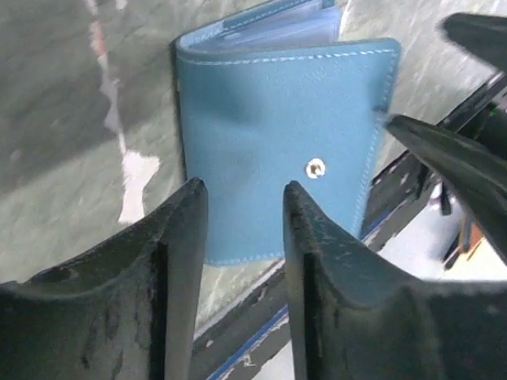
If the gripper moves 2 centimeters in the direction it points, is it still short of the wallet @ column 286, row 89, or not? yes
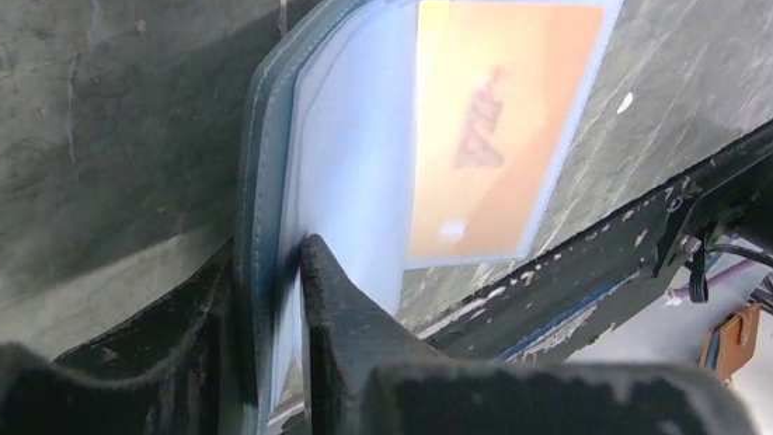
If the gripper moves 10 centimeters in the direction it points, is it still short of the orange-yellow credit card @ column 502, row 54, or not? no
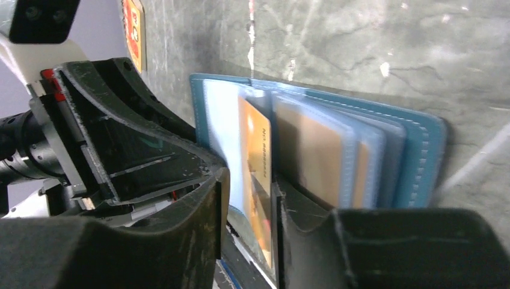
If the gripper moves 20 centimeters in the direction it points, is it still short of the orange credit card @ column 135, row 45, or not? yes
